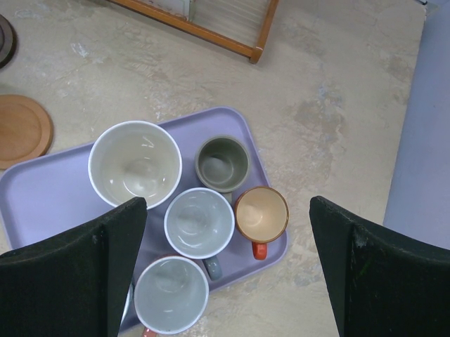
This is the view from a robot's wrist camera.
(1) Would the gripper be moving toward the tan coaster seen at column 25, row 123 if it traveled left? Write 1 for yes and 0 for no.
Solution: 1
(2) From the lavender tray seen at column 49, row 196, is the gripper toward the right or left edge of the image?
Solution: right
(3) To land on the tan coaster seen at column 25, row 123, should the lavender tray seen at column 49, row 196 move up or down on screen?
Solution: up
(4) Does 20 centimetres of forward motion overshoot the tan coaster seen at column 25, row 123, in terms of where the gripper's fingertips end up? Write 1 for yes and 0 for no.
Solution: 1
